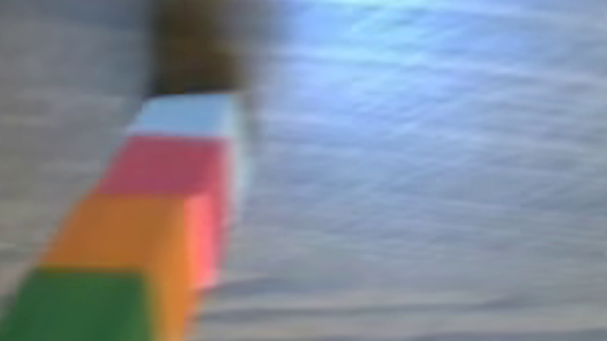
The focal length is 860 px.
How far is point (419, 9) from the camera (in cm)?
22.5
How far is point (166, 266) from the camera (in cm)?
17.2
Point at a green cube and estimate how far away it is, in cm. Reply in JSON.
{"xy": [74, 323], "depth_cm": 15.6}
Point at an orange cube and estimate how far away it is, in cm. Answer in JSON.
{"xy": [122, 234], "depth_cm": 17.9}
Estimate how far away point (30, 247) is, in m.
0.27
